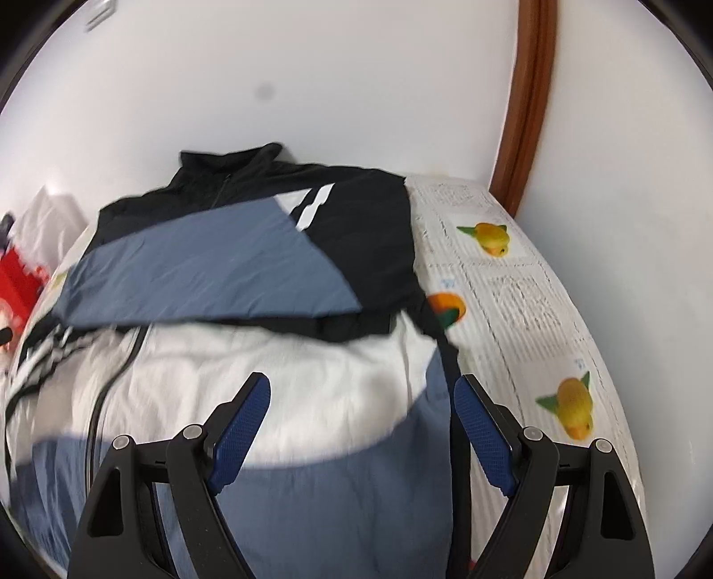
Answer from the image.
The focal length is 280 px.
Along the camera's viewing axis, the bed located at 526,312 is 26 centimetres out.
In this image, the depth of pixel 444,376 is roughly 18 centimetres.
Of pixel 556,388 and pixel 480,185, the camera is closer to pixel 556,388.
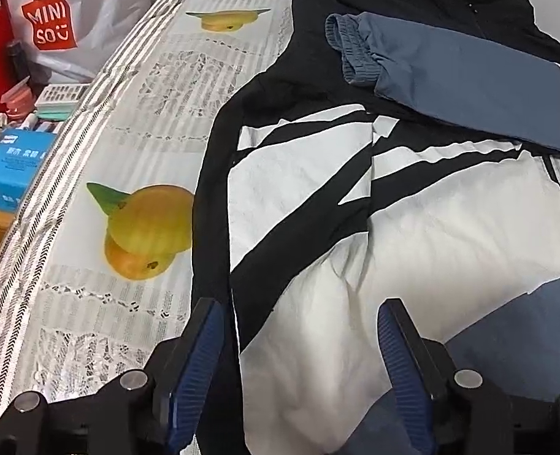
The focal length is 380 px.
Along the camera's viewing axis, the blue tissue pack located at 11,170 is 33 centimetres out.
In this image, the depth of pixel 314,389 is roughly 15 centimetres.
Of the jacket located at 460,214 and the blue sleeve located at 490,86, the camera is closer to the jacket.
